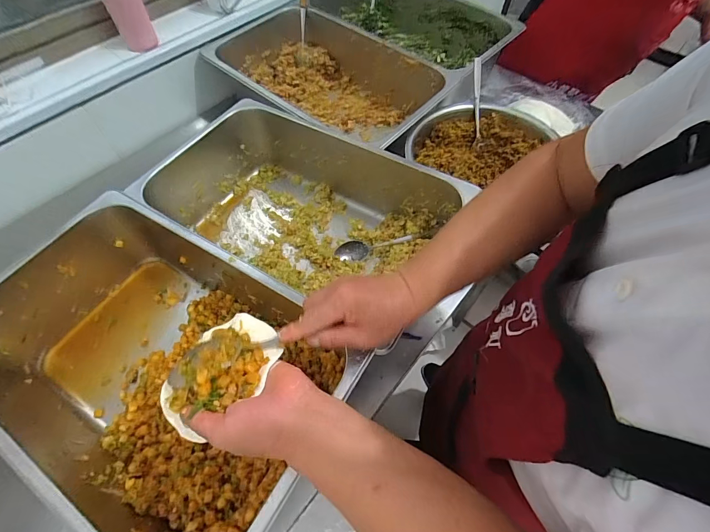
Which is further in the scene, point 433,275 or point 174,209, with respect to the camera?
point 174,209

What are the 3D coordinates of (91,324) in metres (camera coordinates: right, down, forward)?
(-0.460, 0.102, 0.608)

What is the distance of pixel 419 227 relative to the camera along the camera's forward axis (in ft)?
2.125

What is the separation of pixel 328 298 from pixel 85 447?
0.401 m

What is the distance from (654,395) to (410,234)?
1.619ft

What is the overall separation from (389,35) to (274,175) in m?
0.669

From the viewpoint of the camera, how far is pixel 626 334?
196mm

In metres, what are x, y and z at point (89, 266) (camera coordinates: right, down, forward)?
(-0.457, 0.000, 0.599)

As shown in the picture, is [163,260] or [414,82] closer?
[163,260]

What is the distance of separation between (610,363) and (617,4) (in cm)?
106.9

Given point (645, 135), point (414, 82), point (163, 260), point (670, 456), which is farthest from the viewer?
point (414, 82)

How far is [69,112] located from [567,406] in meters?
0.947

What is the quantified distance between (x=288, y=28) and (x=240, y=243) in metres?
0.615

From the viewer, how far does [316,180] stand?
758 mm

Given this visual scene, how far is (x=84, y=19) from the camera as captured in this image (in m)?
0.676

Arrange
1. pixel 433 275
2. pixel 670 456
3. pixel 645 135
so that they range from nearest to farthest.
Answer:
pixel 670 456
pixel 645 135
pixel 433 275

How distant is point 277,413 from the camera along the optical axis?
0.300m

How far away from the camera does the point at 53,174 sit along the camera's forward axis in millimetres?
761

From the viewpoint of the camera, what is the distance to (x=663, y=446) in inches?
6.41

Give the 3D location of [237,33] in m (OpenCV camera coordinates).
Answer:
(-0.292, -0.576, 0.864)

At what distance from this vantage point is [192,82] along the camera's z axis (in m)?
0.828

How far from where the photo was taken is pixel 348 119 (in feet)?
2.926

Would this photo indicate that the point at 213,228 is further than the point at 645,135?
Yes
